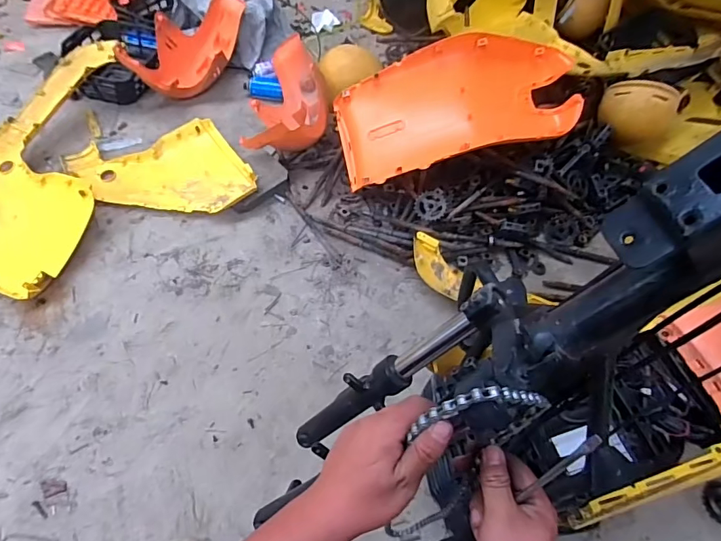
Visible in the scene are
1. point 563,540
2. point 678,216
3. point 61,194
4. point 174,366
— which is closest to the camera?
point 678,216

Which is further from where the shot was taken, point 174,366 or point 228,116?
point 228,116

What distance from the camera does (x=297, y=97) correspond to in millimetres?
1587

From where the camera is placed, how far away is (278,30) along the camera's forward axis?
5.702ft

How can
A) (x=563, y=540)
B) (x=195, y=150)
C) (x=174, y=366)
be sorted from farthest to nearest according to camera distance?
(x=195, y=150)
(x=174, y=366)
(x=563, y=540)

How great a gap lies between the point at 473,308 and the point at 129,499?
2.556 feet

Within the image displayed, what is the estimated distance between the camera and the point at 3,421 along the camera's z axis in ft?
2.910

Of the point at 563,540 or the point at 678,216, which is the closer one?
the point at 678,216

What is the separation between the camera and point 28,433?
877 millimetres

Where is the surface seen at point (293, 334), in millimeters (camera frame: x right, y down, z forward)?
(-162, 155, 1071)

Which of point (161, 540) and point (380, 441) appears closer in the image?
point (380, 441)

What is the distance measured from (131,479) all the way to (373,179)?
3.086ft

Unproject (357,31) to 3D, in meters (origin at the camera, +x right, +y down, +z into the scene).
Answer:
(-0.020, -0.971, 1.950)

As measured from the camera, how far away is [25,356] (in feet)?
3.225

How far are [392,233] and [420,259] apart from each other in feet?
0.419

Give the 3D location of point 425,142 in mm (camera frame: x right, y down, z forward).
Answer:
(175, -347, 1294)

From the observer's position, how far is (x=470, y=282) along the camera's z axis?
0.607 meters

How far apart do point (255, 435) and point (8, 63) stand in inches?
66.77

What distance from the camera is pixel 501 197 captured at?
4.361ft

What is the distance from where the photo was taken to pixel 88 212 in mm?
1164

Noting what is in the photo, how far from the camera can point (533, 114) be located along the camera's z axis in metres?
1.337

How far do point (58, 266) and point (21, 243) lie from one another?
12.7cm

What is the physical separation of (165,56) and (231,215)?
681mm
